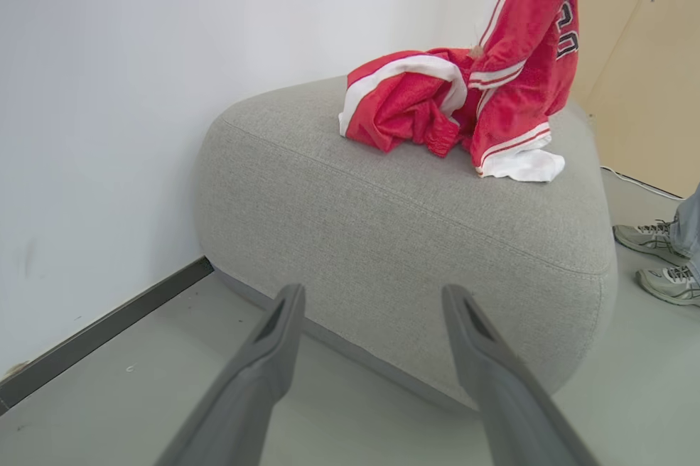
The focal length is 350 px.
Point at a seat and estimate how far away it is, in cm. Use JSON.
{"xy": [387, 213], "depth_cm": 36.9}
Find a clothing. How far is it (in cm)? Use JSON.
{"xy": [522, 85], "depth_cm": 33.3}
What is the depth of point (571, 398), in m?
0.610
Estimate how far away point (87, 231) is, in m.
0.407
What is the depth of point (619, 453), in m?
0.544
